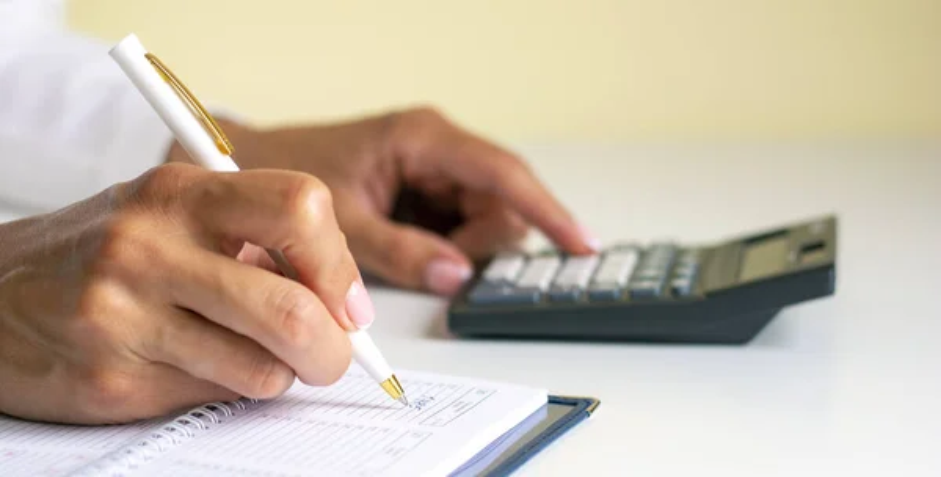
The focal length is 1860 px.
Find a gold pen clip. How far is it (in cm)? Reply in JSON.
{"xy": [193, 105], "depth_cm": 58.1}
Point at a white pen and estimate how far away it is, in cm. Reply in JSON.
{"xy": [220, 160], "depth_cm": 57.9}
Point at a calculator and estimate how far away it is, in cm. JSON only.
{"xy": [651, 287], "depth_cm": 71.2}
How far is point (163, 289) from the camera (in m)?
0.563
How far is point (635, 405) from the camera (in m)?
0.633
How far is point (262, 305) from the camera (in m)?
0.558
